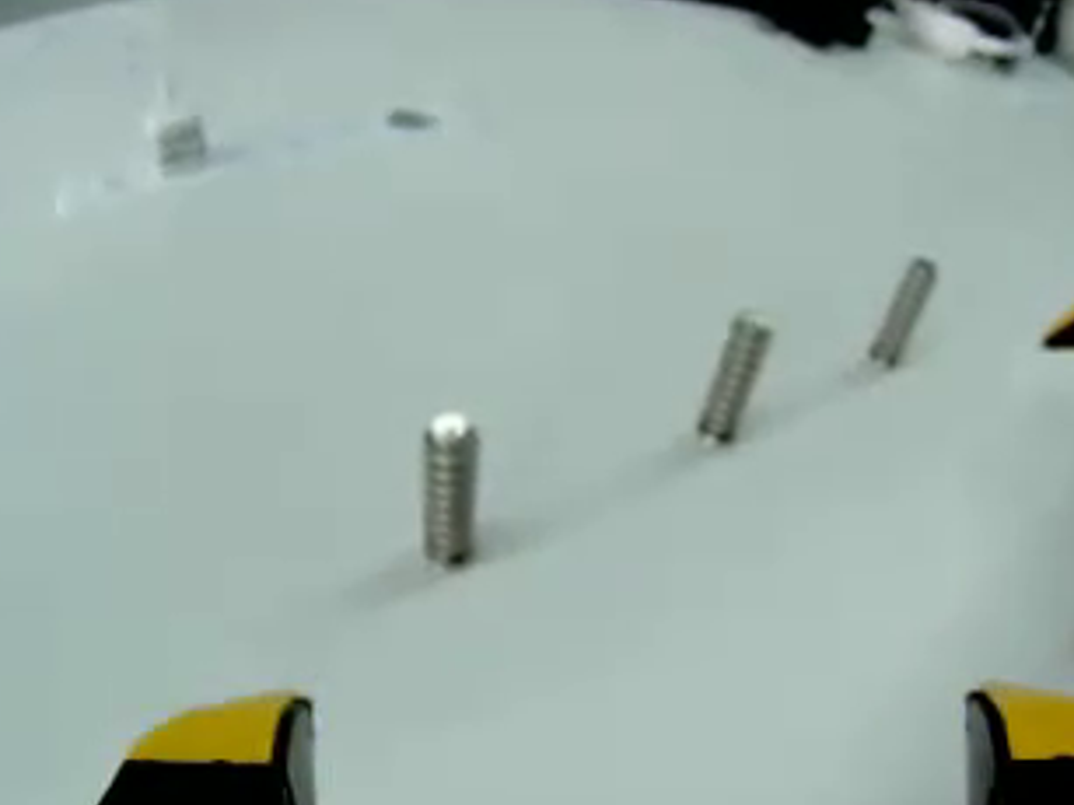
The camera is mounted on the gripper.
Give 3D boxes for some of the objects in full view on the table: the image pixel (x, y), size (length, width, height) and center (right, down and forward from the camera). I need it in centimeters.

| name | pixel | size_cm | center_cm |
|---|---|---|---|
| silver metal spring | [449, 442] | [1.4, 1.0, 5.8] | [-2.6, 3.1, 21.8] |

